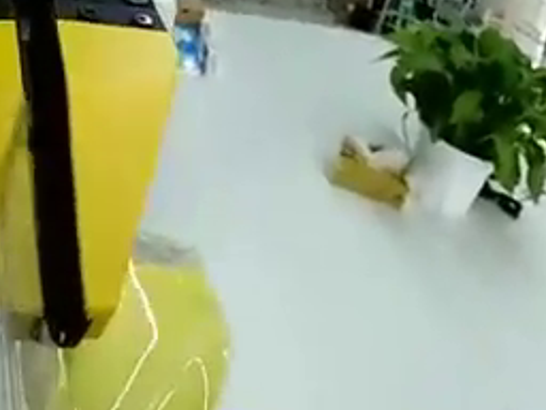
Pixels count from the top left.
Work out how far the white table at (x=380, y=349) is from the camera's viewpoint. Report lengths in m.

Around 0.498m.

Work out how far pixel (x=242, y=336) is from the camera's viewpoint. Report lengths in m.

Around 0.467m.

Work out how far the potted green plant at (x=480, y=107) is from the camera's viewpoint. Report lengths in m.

Around 0.613m.

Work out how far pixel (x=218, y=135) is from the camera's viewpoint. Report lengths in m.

Around 0.812m.

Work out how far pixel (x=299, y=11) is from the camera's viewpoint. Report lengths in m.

Around 5.177m.

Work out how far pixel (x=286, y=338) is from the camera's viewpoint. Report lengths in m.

Around 0.479m.

